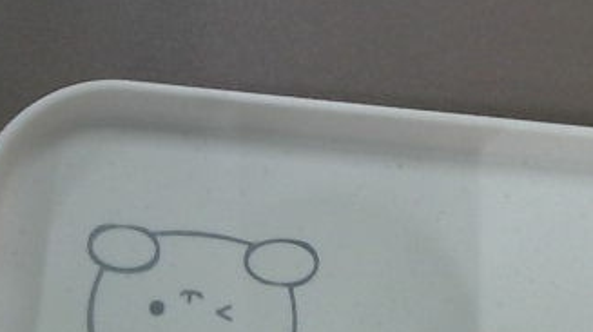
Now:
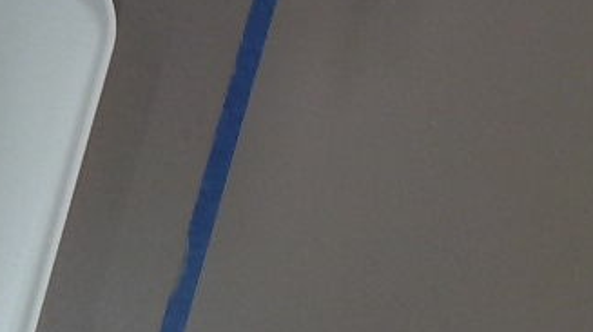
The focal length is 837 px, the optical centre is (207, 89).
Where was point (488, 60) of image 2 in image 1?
out of view
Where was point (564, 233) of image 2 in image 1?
out of view
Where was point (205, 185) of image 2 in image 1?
out of view
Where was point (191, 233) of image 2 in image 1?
out of view
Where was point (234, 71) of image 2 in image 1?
out of view
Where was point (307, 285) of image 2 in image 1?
out of view
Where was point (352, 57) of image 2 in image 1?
out of view
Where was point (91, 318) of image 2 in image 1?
out of view
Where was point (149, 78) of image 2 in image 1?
out of view
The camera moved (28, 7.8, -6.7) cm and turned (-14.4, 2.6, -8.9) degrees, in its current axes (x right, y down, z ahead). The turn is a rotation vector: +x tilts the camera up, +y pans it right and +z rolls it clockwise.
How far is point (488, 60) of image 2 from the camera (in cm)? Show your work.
Match in image 1: out of view, so can't triangulate
Depth by eye ≈ 35.4 cm
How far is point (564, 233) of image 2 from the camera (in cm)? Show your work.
Match in image 1: out of view, so can't triangulate
Depth by eye ≈ 36.4 cm
